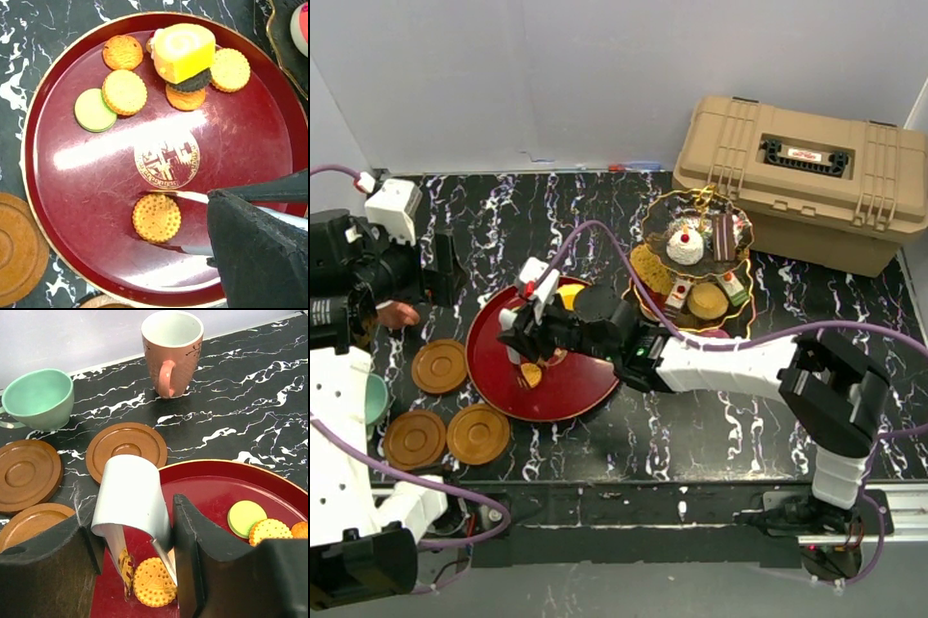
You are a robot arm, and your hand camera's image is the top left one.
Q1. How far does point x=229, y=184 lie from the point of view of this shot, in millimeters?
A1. 460

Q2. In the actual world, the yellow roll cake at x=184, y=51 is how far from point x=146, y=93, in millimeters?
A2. 59

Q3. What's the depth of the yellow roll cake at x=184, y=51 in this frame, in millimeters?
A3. 415

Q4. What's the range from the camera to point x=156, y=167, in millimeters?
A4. 442

